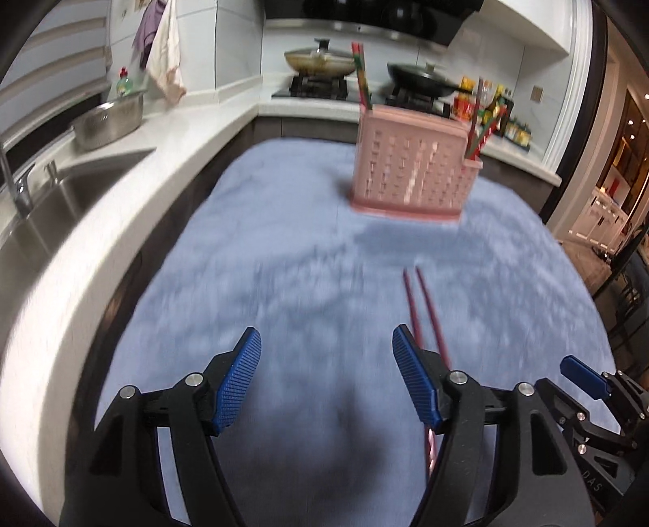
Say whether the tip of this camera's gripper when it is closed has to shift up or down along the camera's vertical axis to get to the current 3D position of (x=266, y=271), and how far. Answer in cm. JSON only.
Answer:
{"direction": "up", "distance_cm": 2.6}

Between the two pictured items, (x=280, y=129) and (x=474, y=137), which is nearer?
(x=474, y=137)

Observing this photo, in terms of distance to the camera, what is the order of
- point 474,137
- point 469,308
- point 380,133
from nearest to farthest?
point 469,308 → point 380,133 → point 474,137

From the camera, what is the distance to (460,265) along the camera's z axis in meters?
0.288

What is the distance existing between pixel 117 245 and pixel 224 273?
0.135m

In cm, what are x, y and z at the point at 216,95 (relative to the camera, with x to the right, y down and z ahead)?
(-34.6, -53.4, 60.7)

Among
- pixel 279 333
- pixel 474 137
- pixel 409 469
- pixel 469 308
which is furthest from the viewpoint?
pixel 474 137

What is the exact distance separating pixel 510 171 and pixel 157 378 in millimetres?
1184

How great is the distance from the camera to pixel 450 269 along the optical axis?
28.2 centimetres

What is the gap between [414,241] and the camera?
31.5cm

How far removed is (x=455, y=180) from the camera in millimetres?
309

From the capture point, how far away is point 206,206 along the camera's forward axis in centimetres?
34.3

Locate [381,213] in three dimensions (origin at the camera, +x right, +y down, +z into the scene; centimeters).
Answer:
(8.2, -7.3, 35.1)

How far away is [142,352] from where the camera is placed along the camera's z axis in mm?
174

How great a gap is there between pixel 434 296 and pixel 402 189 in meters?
0.156

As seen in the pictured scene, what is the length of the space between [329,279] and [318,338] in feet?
0.225

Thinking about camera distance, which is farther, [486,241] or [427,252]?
[486,241]

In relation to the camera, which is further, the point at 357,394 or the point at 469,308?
the point at 469,308

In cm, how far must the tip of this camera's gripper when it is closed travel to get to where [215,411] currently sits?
7.8

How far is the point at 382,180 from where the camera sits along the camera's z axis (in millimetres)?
317

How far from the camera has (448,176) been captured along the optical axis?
0.994 feet

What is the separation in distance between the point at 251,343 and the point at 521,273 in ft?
1.220

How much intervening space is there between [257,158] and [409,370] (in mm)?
484

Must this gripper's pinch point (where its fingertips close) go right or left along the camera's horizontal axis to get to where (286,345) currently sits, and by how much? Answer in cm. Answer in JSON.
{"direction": "left", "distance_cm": 3.3}

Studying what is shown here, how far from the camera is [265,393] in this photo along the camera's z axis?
0.171 m

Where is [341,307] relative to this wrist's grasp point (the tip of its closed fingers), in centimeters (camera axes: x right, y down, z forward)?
(1.6, 0.8, 10.4)

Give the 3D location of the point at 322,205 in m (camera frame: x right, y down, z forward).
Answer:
(-0.004, -0.083, 0.352)
